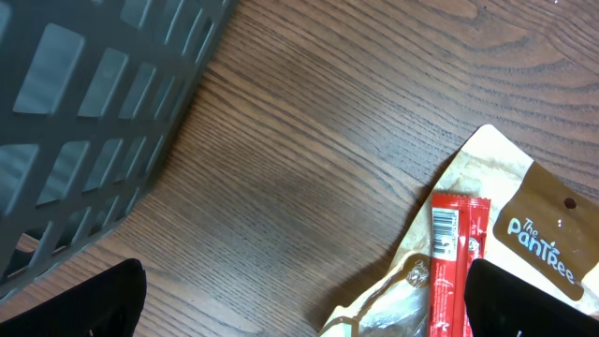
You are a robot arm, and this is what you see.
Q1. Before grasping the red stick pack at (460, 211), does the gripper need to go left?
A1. no

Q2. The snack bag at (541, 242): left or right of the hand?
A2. right

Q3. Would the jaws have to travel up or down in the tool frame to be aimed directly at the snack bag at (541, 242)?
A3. down

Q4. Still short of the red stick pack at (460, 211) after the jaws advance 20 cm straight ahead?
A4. no

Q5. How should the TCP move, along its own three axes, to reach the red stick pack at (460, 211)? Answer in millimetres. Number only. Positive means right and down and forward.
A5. [103, 37, 91]

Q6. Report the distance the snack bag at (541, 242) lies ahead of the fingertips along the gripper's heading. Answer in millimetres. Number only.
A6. 85

